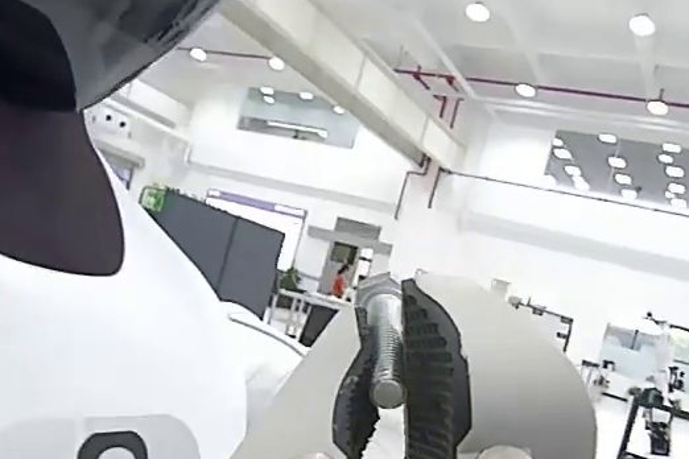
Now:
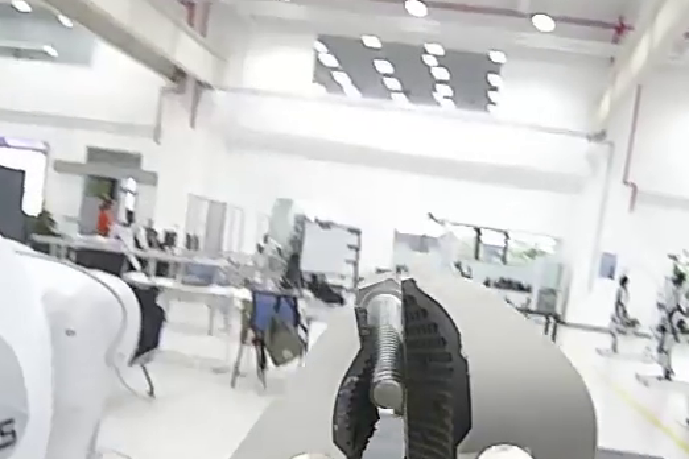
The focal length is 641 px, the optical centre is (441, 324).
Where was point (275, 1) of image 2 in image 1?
[520, 99]
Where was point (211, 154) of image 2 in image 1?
[443, 233]
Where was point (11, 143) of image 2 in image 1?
[278, 208]
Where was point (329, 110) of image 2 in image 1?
[558, 201]
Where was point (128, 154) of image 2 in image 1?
[370, 227]
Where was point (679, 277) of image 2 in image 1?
out of view
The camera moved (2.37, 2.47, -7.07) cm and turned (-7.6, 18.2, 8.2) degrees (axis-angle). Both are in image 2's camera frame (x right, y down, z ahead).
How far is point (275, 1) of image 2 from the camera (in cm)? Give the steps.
Same point in image 1: (520, 99)
Lens distortion: small
Corrected for the turn = (520, 99) rotated by (7.6, -18.2, -8.2) degrees = (271, -3)
Disparity in x = 271 - 275 = -4 px, too small to triangulate
Depth: about 683.9 cm
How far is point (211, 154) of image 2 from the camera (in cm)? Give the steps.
Same point in image 1: (443, 233)
Lens distortion: small
Corrected for the turn = (443, 233) rotated by (7.6, -18.2, -8.2) degrees = (209, 152)
Disparity in x = 209 - 211 = -2 px, too small to triangulate
Depth: about 673.8 cm
